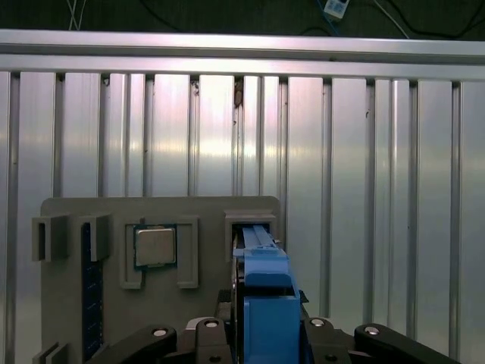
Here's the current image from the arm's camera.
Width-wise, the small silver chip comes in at 32 millimeters.
